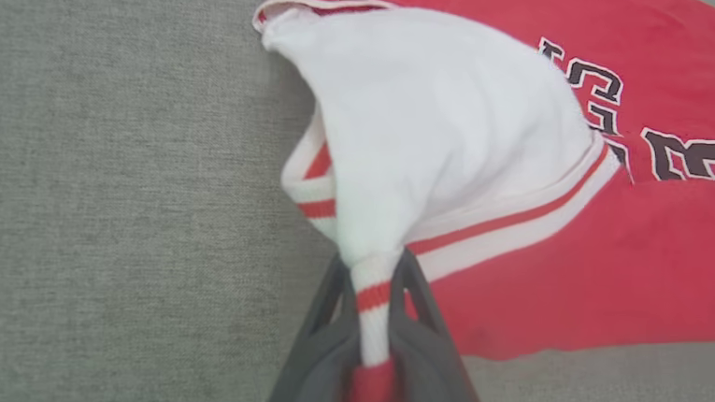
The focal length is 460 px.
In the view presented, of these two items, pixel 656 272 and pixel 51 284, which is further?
pixel 656 272

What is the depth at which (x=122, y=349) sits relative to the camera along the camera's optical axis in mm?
166

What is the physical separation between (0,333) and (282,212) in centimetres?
10.4

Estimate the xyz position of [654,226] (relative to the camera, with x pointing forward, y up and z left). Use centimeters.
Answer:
(21.6, -1.2, -14.8)

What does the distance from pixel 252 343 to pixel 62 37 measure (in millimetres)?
147

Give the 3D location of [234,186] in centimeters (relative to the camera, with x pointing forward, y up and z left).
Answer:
(19.4, 0.6, 5.0)

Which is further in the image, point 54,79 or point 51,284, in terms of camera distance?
point 54,79

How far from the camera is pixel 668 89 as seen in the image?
0.914 feet

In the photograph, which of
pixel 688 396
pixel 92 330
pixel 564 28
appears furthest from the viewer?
pixel 564 28

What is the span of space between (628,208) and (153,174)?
214mm

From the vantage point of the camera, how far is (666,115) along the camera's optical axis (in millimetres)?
268

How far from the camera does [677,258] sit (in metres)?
0.22

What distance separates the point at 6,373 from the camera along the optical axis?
0.512 feet

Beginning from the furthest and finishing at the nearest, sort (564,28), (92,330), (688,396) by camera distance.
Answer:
1. (564,28)
2. (688,396)
3. (92,330)

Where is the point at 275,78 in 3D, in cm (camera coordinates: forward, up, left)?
(21.5, 5.6, 3.7)

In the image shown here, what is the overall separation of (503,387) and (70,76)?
0.22m

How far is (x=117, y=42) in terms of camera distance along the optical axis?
203 mm

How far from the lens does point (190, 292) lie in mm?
177

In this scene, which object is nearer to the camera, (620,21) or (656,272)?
(656,272)

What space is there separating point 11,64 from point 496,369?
0.24m

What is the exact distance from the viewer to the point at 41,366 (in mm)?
159

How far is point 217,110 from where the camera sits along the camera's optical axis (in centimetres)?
20.3

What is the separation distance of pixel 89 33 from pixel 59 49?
0.01 metres
